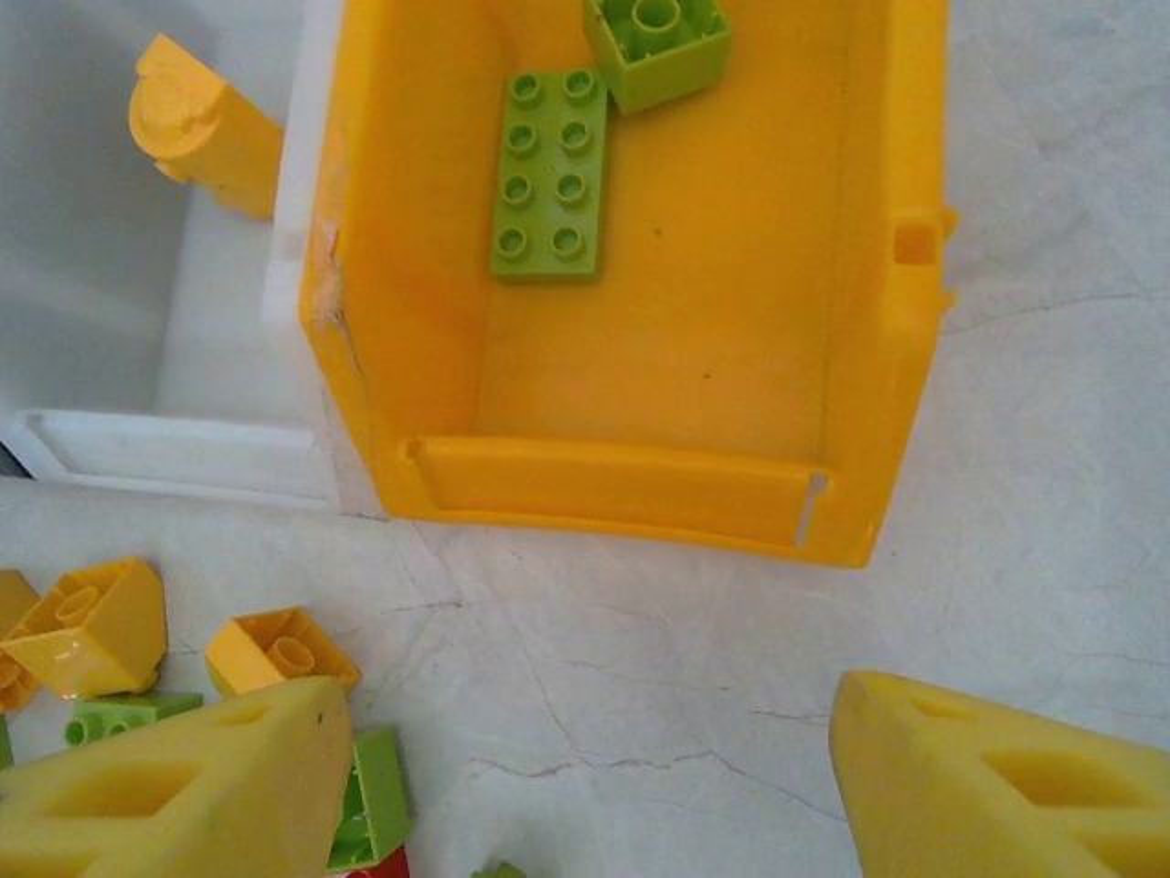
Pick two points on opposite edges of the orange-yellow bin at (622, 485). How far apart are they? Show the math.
Real span ≈ 11.9 cm
Edge pixels: (306, 282), (940, 282)
Apparent span = 940 - 306 = 634 px
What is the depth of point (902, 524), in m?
0.187
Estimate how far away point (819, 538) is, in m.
0.158
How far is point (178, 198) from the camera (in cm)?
24.9
